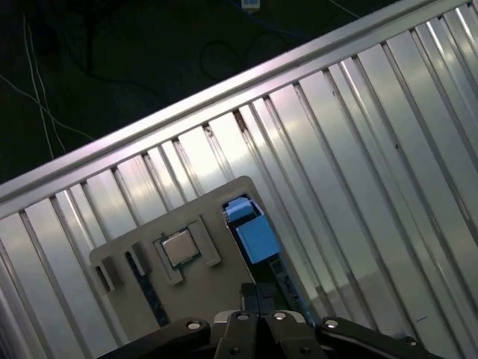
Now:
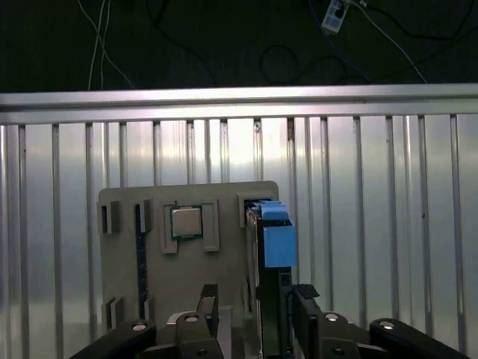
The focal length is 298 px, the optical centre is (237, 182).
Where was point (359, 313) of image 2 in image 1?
[376, 261]
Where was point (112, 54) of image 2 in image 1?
[61, 117]
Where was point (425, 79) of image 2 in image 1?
[357, 15]
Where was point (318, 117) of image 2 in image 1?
[260, 98]
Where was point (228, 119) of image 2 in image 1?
[179, 136]
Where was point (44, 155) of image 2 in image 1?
[24, 244]
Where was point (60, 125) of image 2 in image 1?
[26, 209]
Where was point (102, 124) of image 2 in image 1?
[65, 191]
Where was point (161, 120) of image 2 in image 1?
[118, 164]
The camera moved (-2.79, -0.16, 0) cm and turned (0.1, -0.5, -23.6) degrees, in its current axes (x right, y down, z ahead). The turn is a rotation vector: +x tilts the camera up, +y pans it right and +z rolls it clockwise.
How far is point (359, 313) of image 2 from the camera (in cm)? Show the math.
Match in image 1: (376, 261)
Lens distortion: small
With the camera's turn undone = (376, 261) rotated by (-0.1, 0.5, 23.6) degrees = (336, 312)
Shift in x = 336 - 359 = -23 px
Pixels from centre = 336 - 237 = 99 px
Depth = (focal length * move right - pixels from centre * move ahead) / shift = (298 * (-2.79) - 99 * 0) / (-23) = (-831.42 - 0) / (-23) = -831.42 / (-23) = 36.1 cm
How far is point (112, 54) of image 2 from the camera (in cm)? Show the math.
Match in image 1: (61, 117)
Lens distortion: small
With the camera's turn undone = (61, 117) rotated by (-0.1, 0.5, 23.6) degrees = (105, 54)
Shift in x = 105 - 112 = -7 px, too small to triangulate
Estimated depth ≈ 118.6 cm
